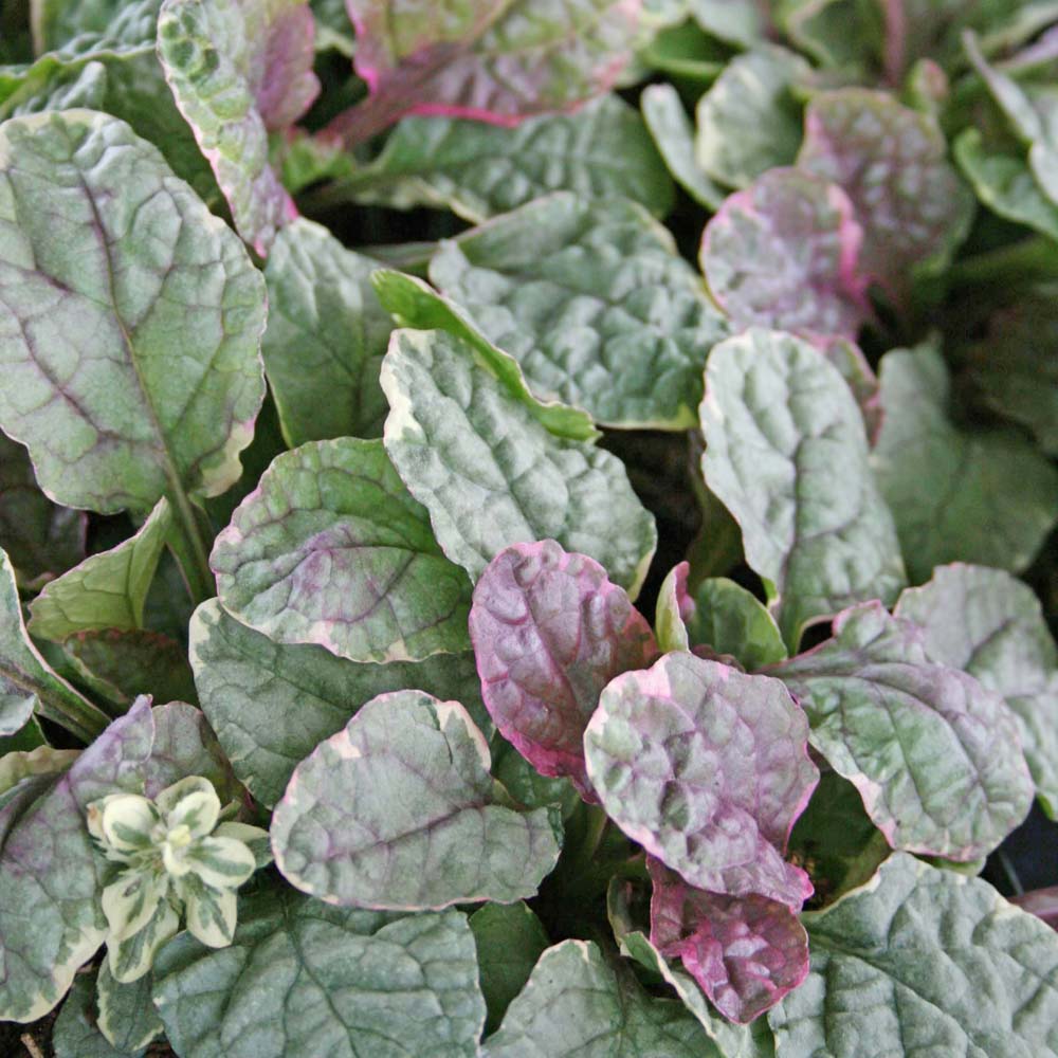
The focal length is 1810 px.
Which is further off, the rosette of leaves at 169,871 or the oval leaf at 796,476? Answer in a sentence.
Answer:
That would be the oval leaf.
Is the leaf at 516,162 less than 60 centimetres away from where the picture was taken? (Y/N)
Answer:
Y
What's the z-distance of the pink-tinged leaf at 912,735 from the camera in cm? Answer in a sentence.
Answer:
I'd say 25.9 centimetres.
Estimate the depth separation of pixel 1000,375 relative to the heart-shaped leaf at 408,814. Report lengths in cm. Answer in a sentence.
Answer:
That's about 11.1 centimetres.
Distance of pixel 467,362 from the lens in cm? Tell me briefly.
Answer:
Around 26.4 centimetres.
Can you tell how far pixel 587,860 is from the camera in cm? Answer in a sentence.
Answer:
Its depth is about 27.1 centimetres.
